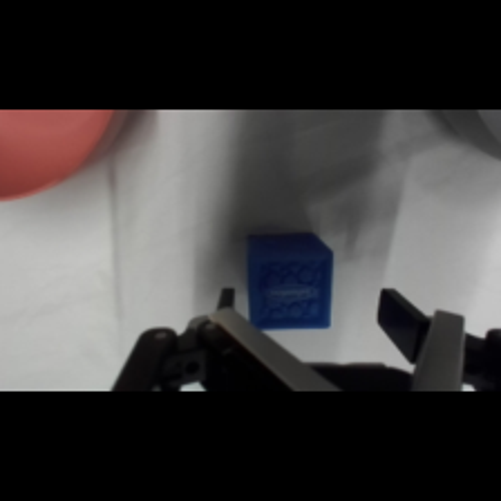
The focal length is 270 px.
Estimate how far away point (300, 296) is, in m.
0.18
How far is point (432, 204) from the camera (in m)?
0.22
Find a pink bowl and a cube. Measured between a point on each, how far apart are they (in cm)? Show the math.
Pink bowl: at (45, 150), depth ≈ 19.6 cm
Cube: at (289, 280), depth ≈ 18.0 cm
Offset in the image plane ≈ 19.7 cm
Depth offset = 19.6 − 18.0 = 1.6 cm
Distance = √(offset in the image plane² + depth offset²) = √(19.7² + 1.6²) = 19.8 cm
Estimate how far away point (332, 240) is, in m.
0.22
